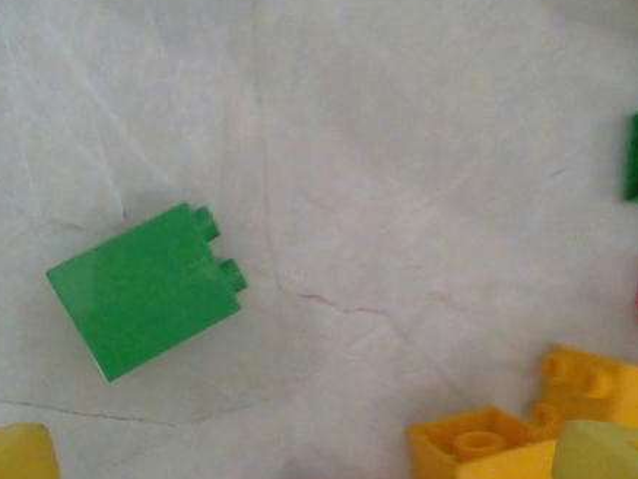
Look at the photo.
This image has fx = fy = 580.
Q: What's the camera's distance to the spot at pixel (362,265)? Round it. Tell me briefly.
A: 17 cm.
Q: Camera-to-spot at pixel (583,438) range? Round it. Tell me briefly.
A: Estimated at 9 cm.
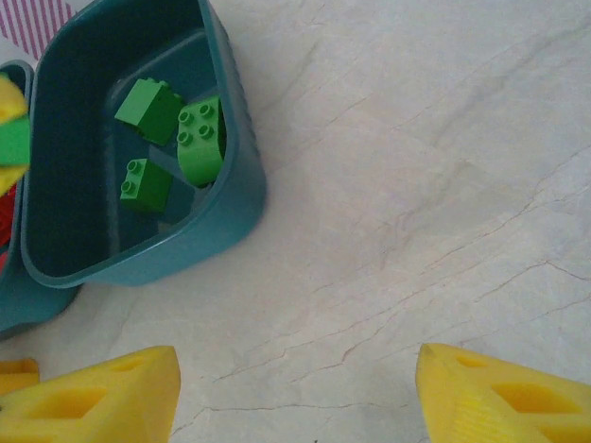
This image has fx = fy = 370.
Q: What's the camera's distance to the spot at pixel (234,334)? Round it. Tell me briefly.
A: 23 cm.
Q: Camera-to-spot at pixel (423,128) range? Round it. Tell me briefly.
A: Estimated at 23 cm.
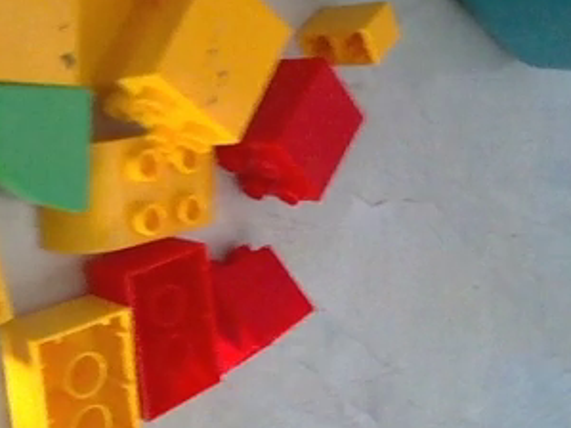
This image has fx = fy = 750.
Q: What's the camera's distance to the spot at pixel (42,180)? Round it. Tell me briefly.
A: 18 cm.
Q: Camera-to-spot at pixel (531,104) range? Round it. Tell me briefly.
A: Estimated at 45 cm.
